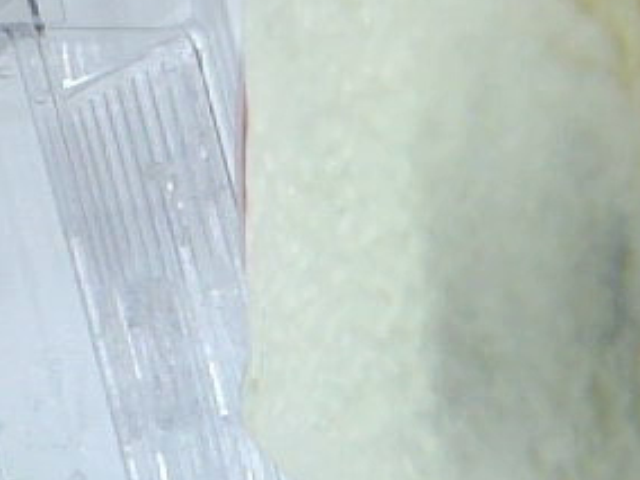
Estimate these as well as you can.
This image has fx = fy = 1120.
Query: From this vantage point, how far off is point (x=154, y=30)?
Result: Roughly 33.2 centimeters.
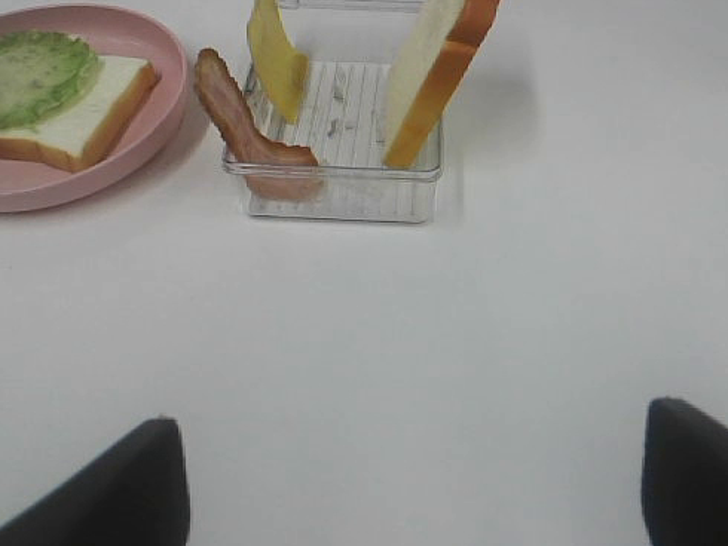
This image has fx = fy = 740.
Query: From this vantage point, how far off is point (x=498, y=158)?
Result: Roughly 51.3 centimeters.
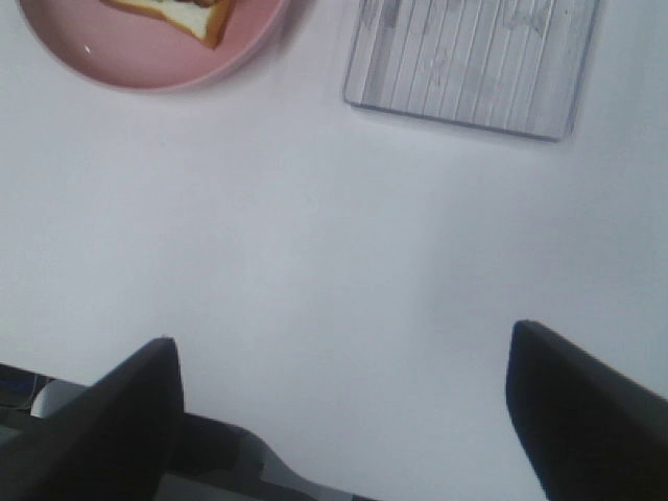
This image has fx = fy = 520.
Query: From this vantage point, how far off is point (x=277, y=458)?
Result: Roughly 36.0 centimeters.
